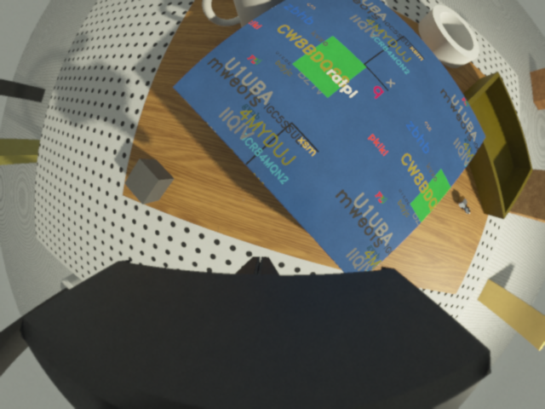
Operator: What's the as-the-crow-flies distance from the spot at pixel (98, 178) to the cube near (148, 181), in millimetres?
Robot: around 148 millimetres
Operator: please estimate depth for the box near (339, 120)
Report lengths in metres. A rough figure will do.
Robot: around 0.15 metres
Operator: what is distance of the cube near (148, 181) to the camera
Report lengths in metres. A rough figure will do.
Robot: around 0.22 metres
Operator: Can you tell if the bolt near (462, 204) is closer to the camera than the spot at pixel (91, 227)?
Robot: yes
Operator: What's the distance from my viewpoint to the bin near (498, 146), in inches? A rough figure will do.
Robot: around 9 inches
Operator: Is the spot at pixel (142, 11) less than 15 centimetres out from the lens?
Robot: no
